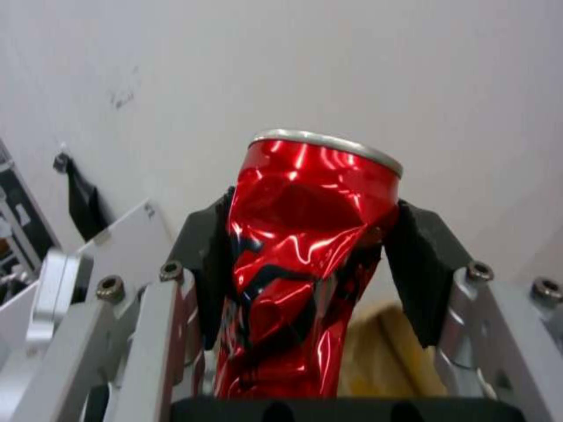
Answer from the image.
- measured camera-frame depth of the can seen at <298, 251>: 3.7 inches
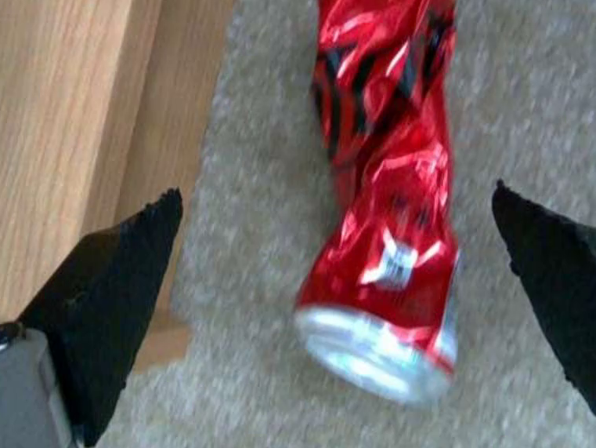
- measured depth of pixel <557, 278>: 3.6 inches
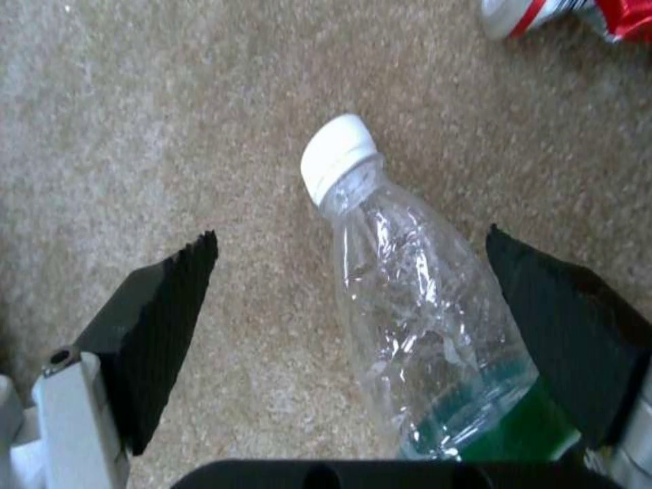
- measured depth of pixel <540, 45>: 5.8 inches
